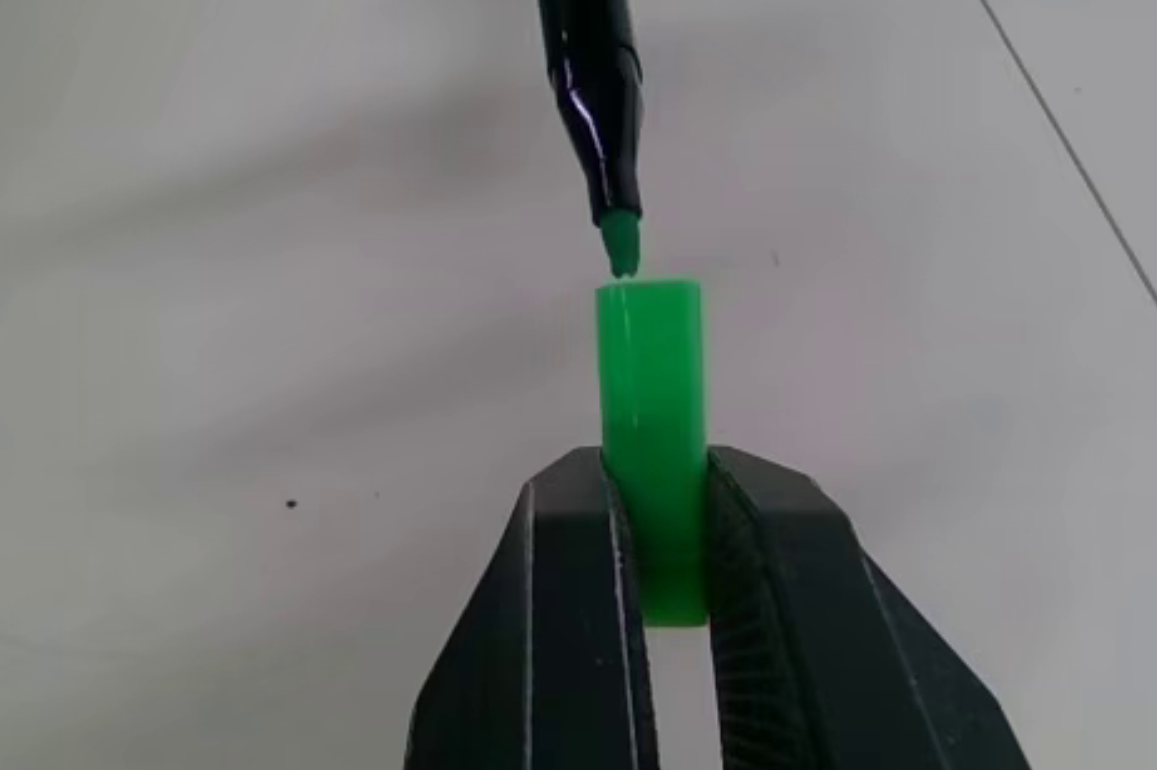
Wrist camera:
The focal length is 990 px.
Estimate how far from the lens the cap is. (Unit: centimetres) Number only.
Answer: 9.5
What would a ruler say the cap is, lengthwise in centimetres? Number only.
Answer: 3.4
